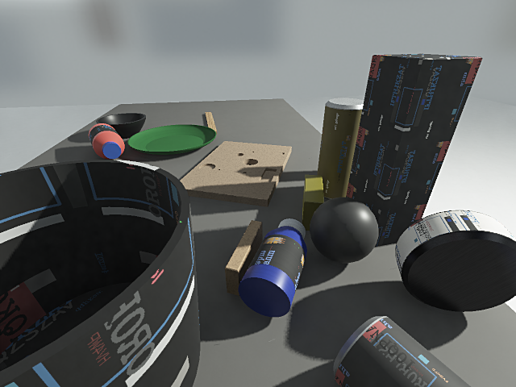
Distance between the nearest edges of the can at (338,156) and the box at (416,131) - 0.03 m
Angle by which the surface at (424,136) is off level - 90 deg
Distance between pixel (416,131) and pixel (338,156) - 0.12 m
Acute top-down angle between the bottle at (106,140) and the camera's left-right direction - 55 deg
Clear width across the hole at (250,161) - 0.03 m
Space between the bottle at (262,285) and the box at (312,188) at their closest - 0.03 m
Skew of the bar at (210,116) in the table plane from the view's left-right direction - 77 deg
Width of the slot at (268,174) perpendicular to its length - 0.02 m
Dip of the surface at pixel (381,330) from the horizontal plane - 5 deg
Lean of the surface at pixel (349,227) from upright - 41 deg
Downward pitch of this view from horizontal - 30 deg
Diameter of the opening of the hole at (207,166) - 0.03 m
